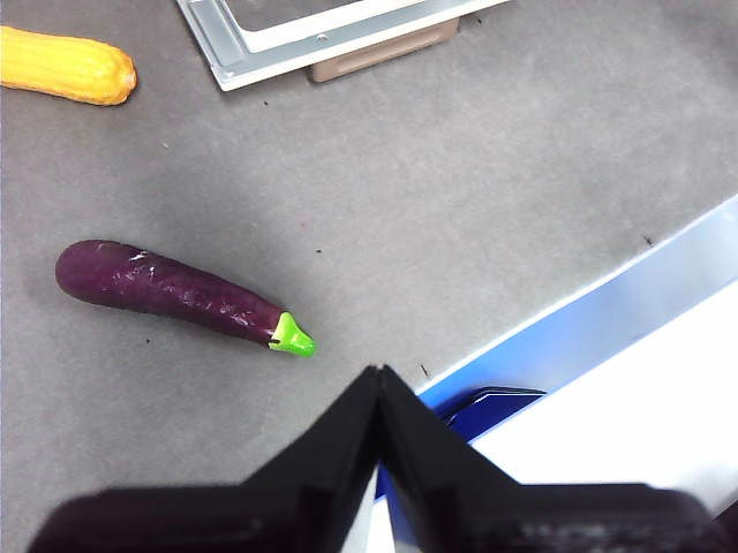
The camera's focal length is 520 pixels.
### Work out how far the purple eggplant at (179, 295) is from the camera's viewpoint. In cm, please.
32.1 cm

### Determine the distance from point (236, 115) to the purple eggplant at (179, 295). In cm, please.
17.1 cm

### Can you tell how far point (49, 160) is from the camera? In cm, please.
38.7 cm

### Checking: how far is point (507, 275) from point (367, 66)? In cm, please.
21.5 cm

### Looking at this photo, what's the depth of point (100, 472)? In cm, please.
32.4 cm

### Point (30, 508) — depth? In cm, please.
31.3 cm

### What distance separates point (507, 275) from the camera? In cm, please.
40.0 cm

